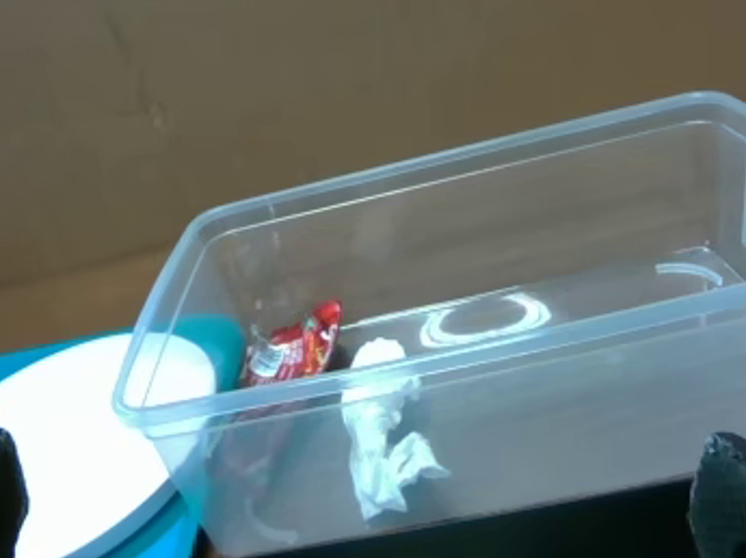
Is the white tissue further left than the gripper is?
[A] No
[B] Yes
A
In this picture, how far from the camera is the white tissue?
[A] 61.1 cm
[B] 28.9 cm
B
